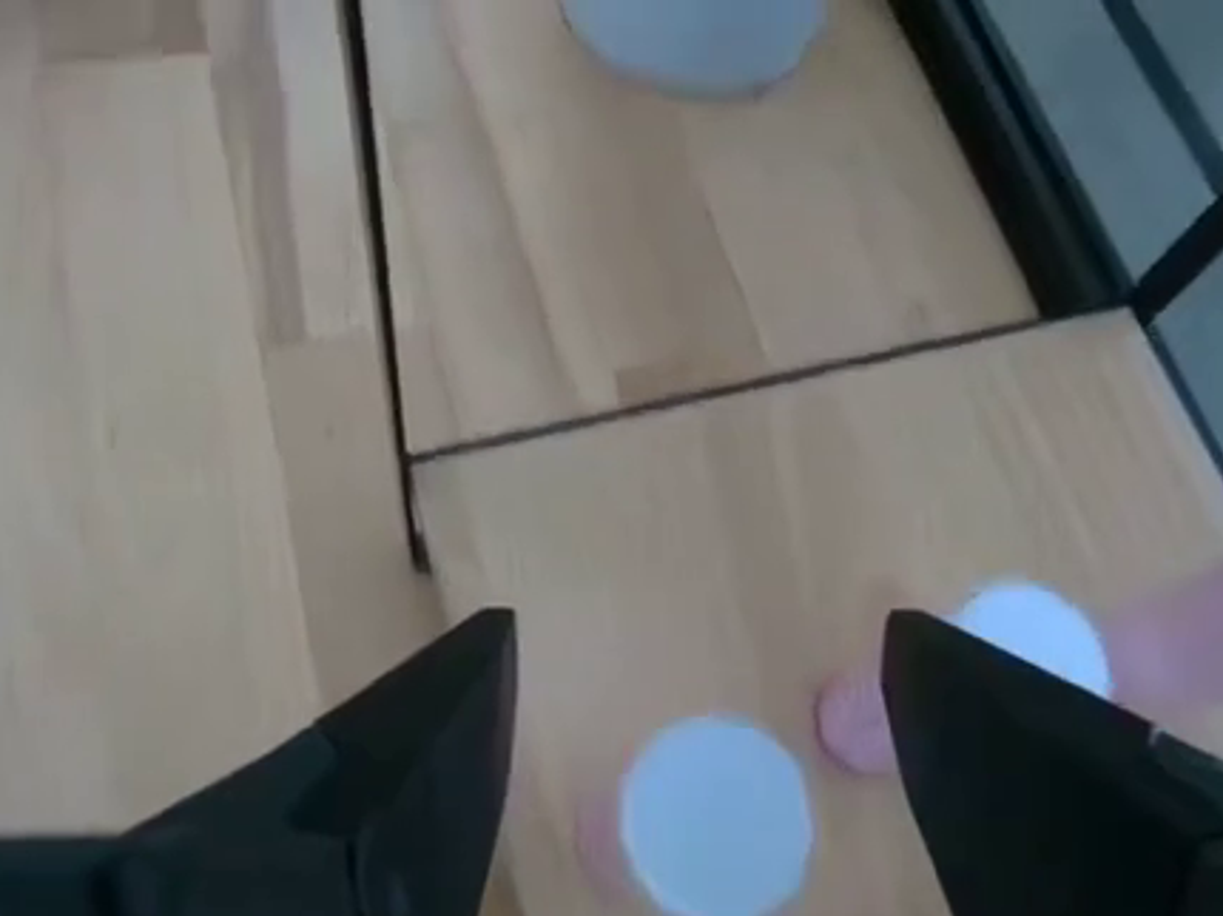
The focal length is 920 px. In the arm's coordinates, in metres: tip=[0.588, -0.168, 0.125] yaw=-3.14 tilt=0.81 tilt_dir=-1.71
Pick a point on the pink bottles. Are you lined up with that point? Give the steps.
Pink bottles: pixel (709, 815)
Going straight down, the gripper lands at: (605, 770)
Offset right in the image: about 0.005 m
Offset up in the image: about -0.016 m
Image right, in the arm's axes = (cos(yaw), sin(yaw)) = (cos(-3.14), sin(-3.14)) = (-1.000, -0.002)
Image up, in the arm's axes = (-sin(yaw), cos(yaw)) = (0.002, -1.000)
Move = offset right * image right + offset up * image up = 0.005 * (-1.000, -0.002) + (-0.016) * (0.002, -1.000) = (-0.005, 0.016) m
New position = tip + move = (0.588, -0.168) + (-0.005, 0.016) = (0.583, -0.152) m
Length of the move = sqrt((-0.005)^2 + 0.016^2) = 0.017 m
Lined up (within 0.02 m)? 0.017 < 0.02, so yes
